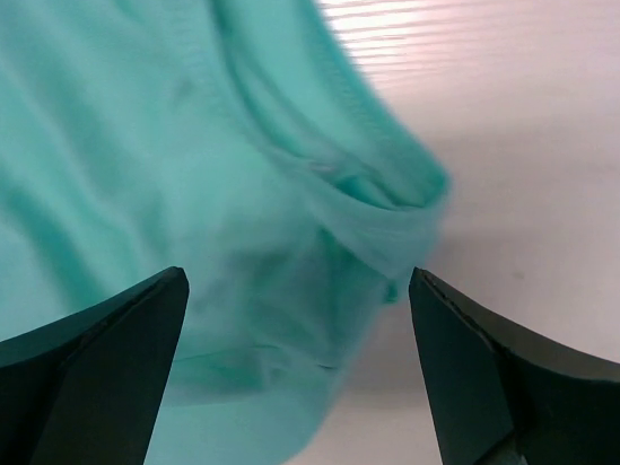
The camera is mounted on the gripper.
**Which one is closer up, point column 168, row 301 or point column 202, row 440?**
Point column 168, row 301.

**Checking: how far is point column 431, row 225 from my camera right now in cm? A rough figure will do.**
18 centimetres.

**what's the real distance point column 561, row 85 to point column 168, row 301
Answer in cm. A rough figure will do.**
16 centimetres.

